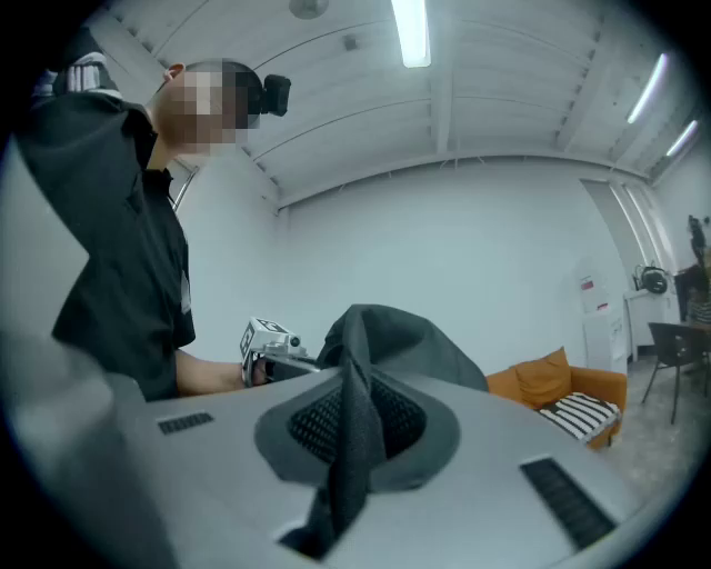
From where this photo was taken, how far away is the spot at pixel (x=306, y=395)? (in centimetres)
approx. 6.5 cm
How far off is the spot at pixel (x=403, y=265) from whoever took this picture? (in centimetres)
approx. 134.8 cm
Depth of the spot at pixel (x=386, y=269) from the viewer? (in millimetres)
approx. 1379 mm
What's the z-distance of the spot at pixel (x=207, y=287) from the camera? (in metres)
approx. 0.952 m
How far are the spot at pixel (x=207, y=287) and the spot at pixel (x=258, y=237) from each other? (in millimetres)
approx. 720 mm
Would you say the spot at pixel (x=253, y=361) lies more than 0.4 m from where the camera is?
no
